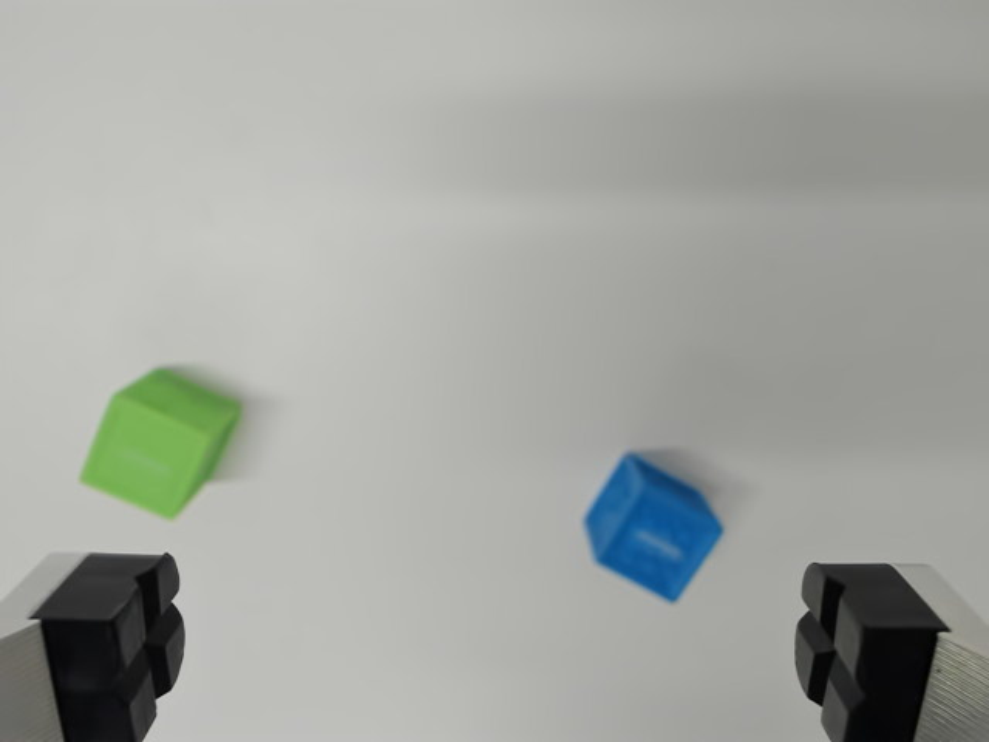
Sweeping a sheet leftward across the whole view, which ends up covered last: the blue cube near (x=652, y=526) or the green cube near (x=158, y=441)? The green cube
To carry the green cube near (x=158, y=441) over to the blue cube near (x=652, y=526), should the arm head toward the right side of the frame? Yes
